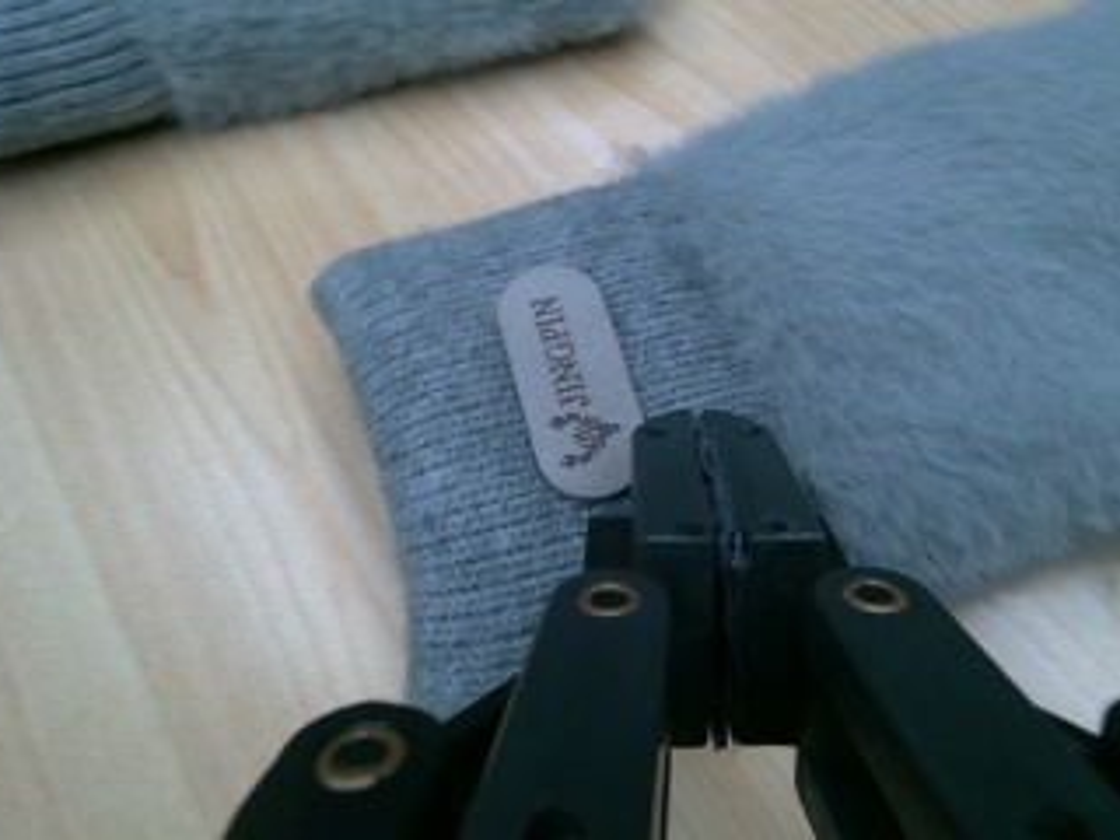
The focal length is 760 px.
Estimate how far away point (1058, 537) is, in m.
0.11
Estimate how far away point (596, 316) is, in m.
0.13
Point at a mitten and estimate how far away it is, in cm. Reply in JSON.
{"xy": [1002, 264], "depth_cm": 13.3}
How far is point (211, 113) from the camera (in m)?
0.17
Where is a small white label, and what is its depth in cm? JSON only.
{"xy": [579, 400], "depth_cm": 11.5}
